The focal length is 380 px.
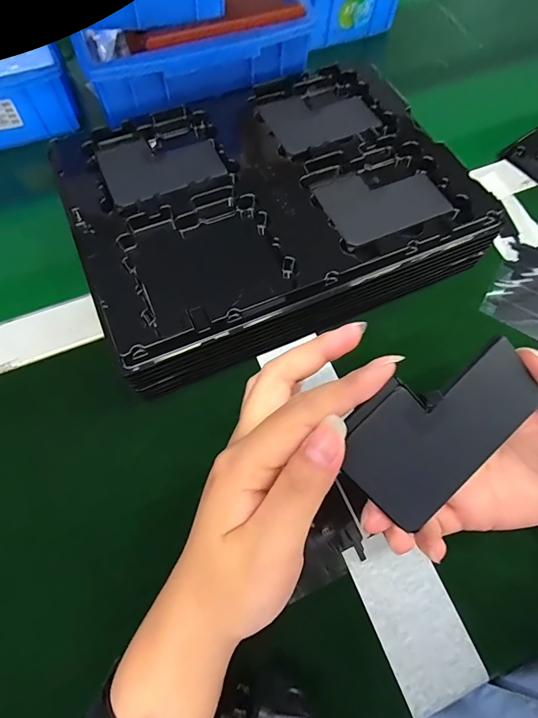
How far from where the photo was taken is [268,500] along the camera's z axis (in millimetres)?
148

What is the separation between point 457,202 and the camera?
287 mm

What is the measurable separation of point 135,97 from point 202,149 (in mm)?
85

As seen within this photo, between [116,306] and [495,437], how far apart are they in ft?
0.727

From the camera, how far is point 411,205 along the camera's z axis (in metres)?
0.295

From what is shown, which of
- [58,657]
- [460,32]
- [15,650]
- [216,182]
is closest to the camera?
[216,182]

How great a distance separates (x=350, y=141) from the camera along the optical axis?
0.304 metres

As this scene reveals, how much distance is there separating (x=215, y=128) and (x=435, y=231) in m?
0.191

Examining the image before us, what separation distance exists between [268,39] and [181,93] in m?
0.087

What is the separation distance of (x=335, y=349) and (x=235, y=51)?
294 mm

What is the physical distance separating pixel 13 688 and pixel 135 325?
30.5 centimetres

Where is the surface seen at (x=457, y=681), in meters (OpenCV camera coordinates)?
(0.109, 0.187, 0.221)

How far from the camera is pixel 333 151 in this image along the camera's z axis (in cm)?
30.3

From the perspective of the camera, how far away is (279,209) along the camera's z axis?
275mm

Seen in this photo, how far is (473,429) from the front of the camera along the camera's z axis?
0.171 metres

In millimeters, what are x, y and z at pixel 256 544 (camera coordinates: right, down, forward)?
(-5, 69, 143)

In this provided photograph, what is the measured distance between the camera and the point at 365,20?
438 mm

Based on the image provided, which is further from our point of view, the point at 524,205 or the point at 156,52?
the point at 524,205

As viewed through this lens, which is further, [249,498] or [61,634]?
[61,634]

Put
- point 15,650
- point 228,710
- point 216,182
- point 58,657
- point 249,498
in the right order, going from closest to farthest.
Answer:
point 249,498
point 228,710
point 216,182
point 15,650
point 58,657

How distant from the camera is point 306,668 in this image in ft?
0.729

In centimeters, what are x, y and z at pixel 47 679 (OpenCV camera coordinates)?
(-18.9, 27.3, 32.6)
